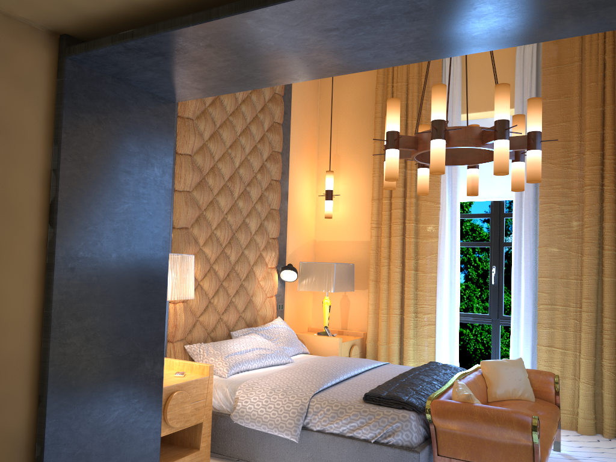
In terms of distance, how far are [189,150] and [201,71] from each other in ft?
7.38

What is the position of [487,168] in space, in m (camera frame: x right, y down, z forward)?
(1.87, -0.77, 5.56)

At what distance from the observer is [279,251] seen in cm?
549

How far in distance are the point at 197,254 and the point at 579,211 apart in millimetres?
3392

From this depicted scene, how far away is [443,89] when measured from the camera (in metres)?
3.16

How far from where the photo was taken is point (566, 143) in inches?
192

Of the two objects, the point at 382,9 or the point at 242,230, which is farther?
the point at 242,230

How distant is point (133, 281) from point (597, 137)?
166 inches

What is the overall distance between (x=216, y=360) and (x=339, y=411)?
3.85 feet

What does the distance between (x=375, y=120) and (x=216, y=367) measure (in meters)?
3.19

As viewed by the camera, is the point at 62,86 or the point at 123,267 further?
the point at 123,267

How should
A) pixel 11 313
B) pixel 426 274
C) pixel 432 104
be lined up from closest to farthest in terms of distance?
pixel 11 313 → pixel 432 104 → pixel 426 274

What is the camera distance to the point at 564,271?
482cm

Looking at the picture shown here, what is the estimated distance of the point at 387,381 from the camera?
3.72 m

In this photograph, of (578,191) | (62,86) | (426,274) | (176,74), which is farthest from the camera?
(426,274)

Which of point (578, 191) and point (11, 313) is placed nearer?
point (11, 313)

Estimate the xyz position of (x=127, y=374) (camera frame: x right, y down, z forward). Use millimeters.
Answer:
(-753, 553, 2228)

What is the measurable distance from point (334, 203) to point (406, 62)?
13.9ft

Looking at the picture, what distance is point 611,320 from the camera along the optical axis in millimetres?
4549

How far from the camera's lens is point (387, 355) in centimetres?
553

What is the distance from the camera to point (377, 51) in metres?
1.82

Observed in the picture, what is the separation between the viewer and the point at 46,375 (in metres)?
1.91

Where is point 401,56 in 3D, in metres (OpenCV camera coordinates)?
(0.33, -0.65, 1.86)
